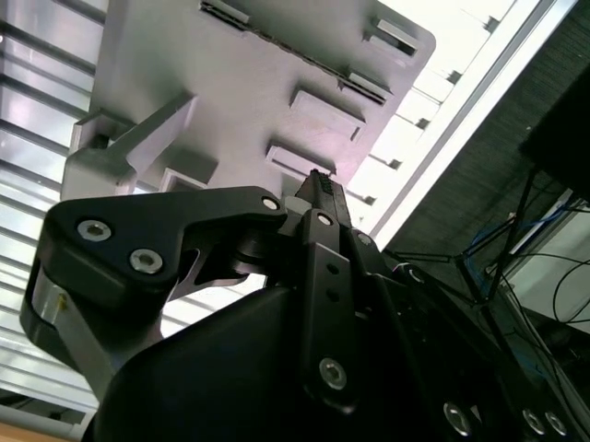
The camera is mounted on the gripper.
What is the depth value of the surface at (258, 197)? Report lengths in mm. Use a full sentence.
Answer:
Seen from the camera, the surface at (258, 197) lies at a depth of 118 mm.
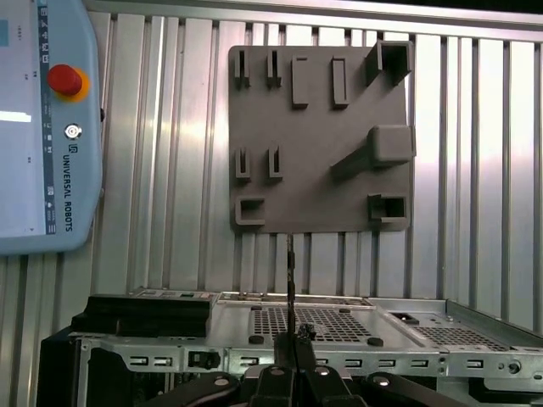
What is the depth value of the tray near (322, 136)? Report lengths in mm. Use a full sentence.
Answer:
Seen from the camera, the tray near (322, 136) lies at a depth of 385 mm.
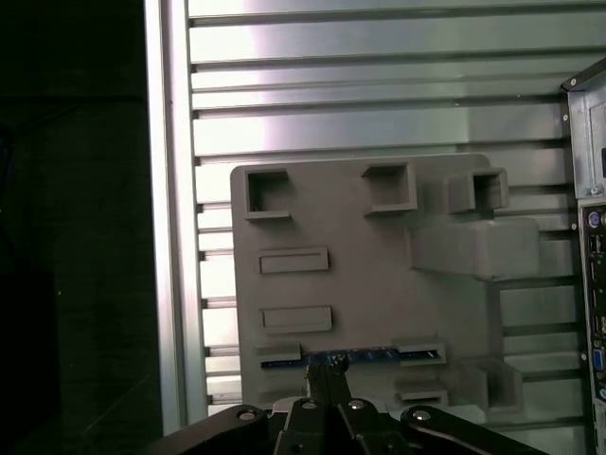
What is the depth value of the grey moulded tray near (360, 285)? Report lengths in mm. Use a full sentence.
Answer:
Seen from the camera, the grey moulded tray near (360, 285) lies at a depth of 305 mm.
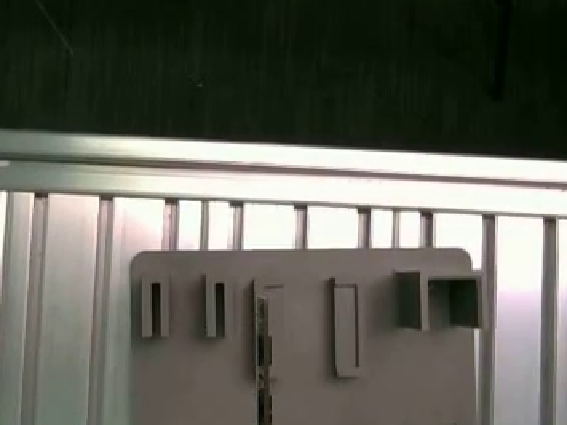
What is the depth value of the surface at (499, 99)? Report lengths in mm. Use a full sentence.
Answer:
Seen from the camera, the surface at (499, 99) lies at a depth of 1263 mm.
